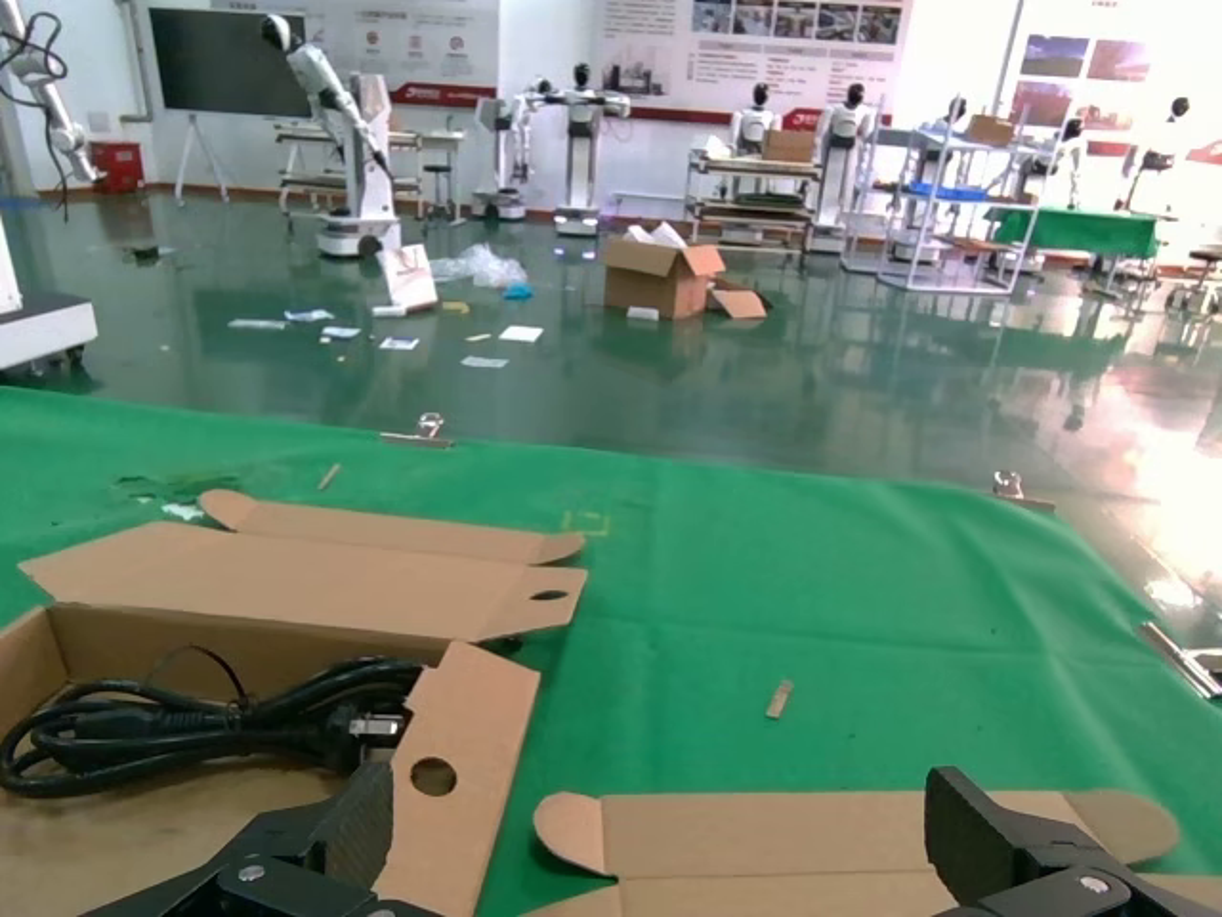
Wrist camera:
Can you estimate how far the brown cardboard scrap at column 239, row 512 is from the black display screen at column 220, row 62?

6147mm.

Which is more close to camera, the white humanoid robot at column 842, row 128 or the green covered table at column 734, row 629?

The green covered table.

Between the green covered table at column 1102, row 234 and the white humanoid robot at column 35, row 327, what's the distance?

6050mm.

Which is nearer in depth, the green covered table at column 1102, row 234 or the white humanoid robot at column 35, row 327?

The white humanoid robot.

